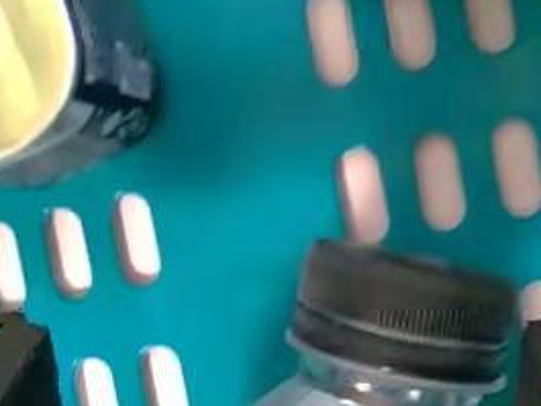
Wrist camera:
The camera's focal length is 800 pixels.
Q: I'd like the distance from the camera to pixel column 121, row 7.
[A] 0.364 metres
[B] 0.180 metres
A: B
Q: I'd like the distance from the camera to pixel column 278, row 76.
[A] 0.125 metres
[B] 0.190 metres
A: B
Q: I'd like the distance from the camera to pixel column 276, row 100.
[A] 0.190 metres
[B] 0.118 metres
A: A
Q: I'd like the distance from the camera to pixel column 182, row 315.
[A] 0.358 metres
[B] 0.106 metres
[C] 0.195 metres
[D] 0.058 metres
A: C
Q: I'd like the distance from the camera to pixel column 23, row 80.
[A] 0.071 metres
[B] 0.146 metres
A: B
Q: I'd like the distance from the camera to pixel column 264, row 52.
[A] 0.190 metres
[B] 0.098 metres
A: A
